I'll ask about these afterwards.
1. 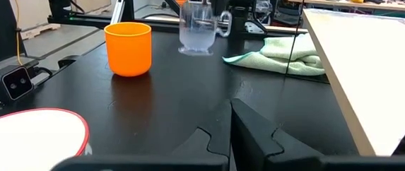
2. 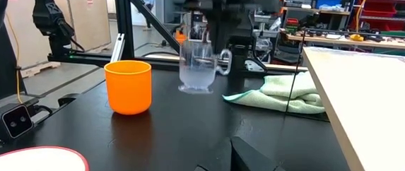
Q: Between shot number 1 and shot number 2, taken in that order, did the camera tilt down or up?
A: Up
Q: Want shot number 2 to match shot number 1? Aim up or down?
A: Down
